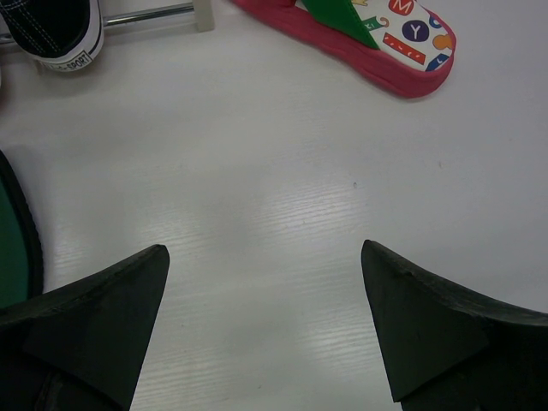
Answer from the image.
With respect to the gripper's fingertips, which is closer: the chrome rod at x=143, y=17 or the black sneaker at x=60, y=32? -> the black sneaker
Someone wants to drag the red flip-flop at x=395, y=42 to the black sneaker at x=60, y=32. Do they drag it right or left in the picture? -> left
